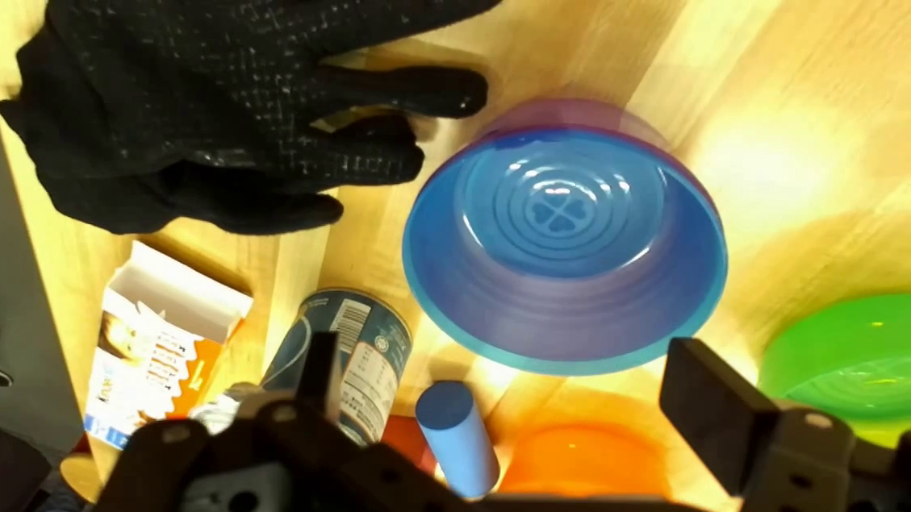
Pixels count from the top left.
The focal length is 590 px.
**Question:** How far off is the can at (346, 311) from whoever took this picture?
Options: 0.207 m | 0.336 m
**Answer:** 0.336 m

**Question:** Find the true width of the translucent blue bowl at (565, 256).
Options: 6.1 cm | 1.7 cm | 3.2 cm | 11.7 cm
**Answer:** 11.7 cm

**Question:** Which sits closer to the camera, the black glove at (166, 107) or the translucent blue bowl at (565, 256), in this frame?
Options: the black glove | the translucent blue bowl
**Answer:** the black glove

